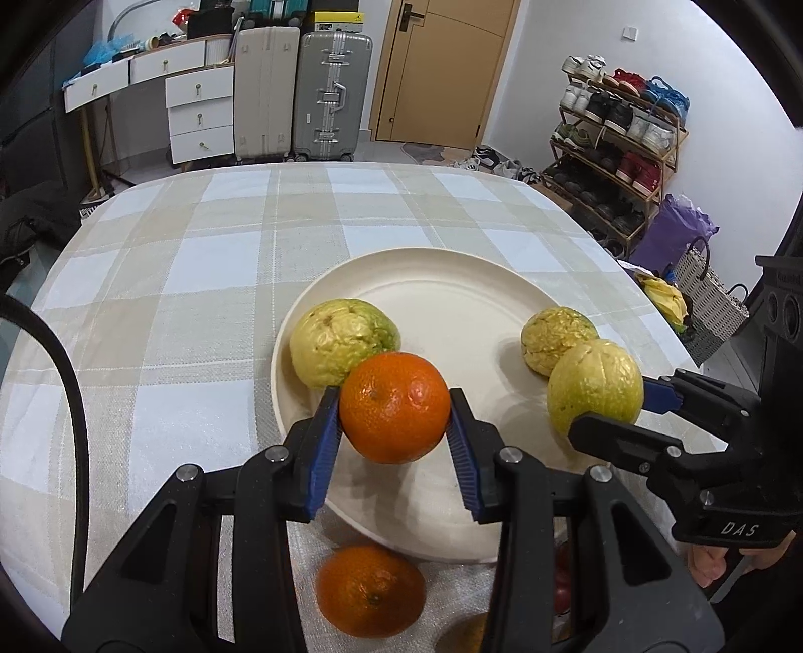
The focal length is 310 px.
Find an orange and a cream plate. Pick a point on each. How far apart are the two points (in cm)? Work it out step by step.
Orange: pixel (394, 398), depth ≈ 9.6 cm
Cream plate: pixel (458, 309), depth ≈ 21.0 cm
Gap across the image ≈ 5.3 cm
Depth gap = 21.0 - 9.6 = 11.4 cm
Straight-line distance = √(gap across the image² + depth gap²) = √(5.3² + 11.4²) = 12.6 cm
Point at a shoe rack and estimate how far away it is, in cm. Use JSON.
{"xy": [606, 225], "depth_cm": 116.4}
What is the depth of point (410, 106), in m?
1.77
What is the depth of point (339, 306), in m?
0.13
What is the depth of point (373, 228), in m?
0.27
